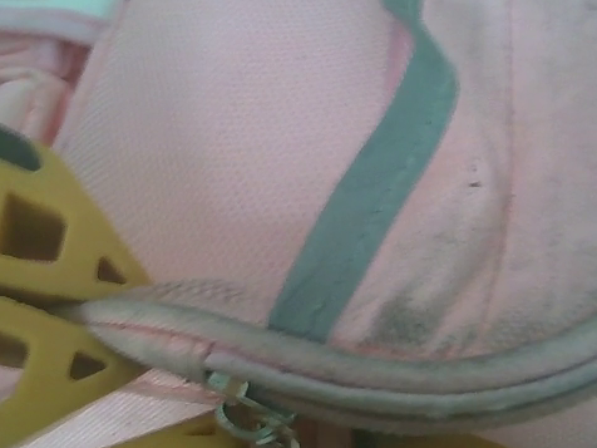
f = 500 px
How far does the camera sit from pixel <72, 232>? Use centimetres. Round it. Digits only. 8
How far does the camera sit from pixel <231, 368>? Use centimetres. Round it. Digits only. 7
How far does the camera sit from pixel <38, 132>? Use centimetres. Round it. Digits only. 16
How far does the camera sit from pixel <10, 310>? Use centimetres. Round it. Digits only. 7
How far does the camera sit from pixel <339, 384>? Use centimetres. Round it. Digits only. 6
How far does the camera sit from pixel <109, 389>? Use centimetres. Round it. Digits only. 8
